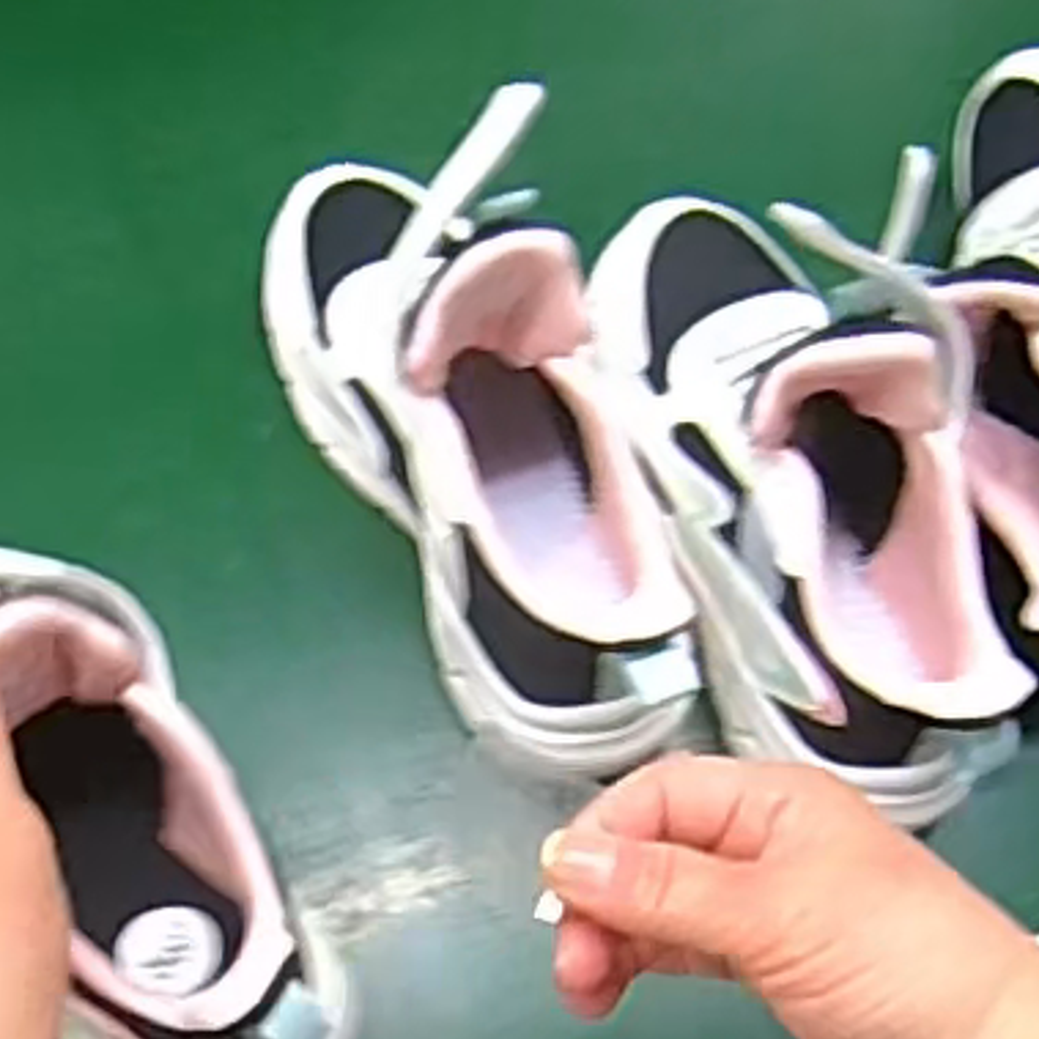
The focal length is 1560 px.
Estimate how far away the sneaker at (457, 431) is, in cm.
49.7
